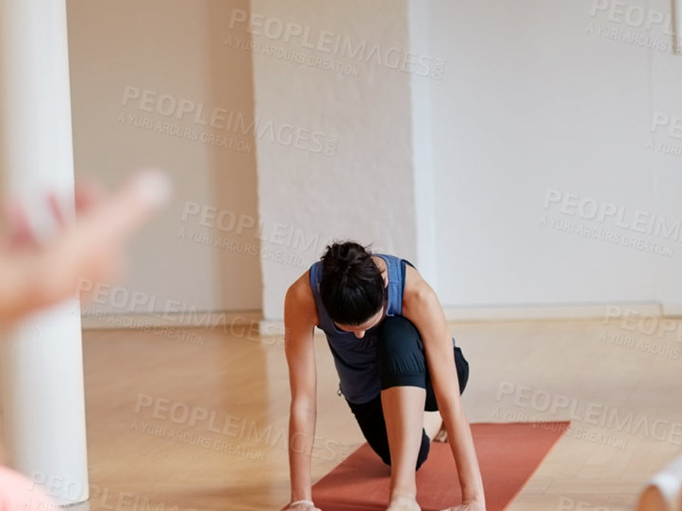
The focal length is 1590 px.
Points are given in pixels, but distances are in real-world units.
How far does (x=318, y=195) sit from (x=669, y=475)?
702cm

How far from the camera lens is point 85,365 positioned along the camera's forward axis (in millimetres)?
8381

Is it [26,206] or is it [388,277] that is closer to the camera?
[26,206]

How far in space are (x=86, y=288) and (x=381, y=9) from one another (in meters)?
8.34

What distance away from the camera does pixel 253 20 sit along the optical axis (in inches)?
358

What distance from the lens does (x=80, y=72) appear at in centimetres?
973

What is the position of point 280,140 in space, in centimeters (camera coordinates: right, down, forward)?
(-35, -66, 907)

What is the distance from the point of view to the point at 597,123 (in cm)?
905

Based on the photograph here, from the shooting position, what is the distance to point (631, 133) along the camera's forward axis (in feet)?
29.5

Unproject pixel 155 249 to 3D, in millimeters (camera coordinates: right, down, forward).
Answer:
(-1149, -40, 9775)

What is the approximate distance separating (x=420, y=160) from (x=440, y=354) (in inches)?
189

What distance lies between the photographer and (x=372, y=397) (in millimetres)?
4791

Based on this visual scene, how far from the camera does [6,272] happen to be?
1.97 feet

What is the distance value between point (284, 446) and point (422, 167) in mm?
3548

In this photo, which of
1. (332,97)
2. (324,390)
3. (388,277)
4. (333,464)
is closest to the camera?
(388,277)

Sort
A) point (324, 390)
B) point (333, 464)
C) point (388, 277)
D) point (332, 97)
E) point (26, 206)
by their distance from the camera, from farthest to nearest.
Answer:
point (332, 97), point (324, 390), point (333, 464), point (388, 277), point (26, 206)

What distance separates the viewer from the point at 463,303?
9.37 m

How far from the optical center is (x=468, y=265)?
9.34m

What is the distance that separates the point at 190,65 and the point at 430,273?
1.93 metres

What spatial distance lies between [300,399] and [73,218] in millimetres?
3834

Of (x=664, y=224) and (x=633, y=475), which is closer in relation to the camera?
(x=633, y=475)

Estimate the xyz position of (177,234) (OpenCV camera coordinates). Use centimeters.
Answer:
(-100, -13, 973)
